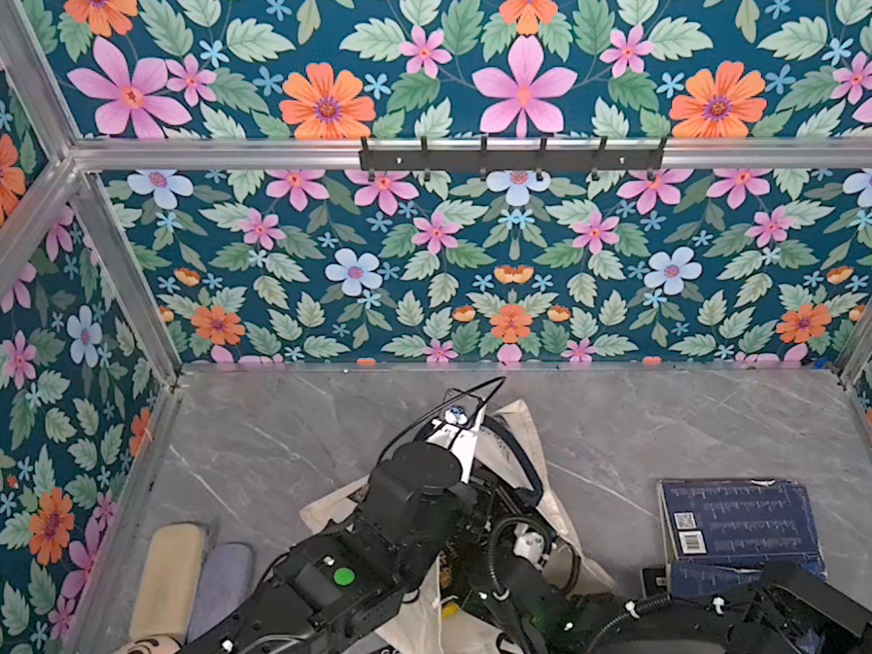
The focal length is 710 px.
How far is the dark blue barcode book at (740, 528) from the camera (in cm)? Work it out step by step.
Opposite edges: (661, 528), (819, 528)
Real span ~ 21.9 cm
Apparent span = 819 - 661 = 158 px
Distance = focal length * real span / apparent span = 710 * 21.9 / 158 = 98.4 cm
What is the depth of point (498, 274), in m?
1.122
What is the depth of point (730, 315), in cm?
119.1
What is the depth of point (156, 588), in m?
0.930
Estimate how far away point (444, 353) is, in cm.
124.4
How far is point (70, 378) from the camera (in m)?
0.996
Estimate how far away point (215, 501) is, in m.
1.056
